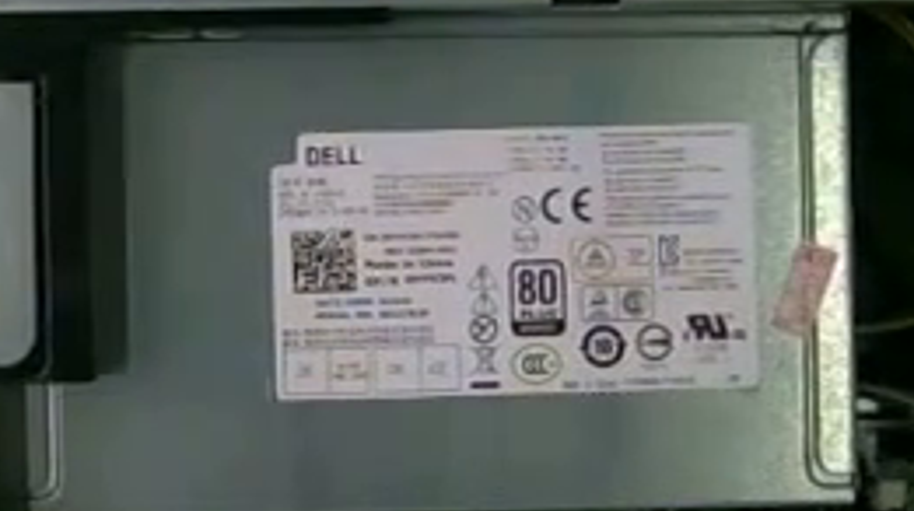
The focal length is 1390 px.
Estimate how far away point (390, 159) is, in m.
0.223
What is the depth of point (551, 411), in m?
0.223
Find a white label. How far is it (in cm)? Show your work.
Pixel: (527, 257)
Opposite edges: (276, 268), (752, 255)
Size in the image = sqrt((752 - 276)**2 + (268 - 255)**2) = 476 px
True size ~ 7.6 cm
Distance from the camera = focal length * true size / size in the image = 1390 * 7.6 / 476 = 22.2 cm
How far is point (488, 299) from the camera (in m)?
0.223
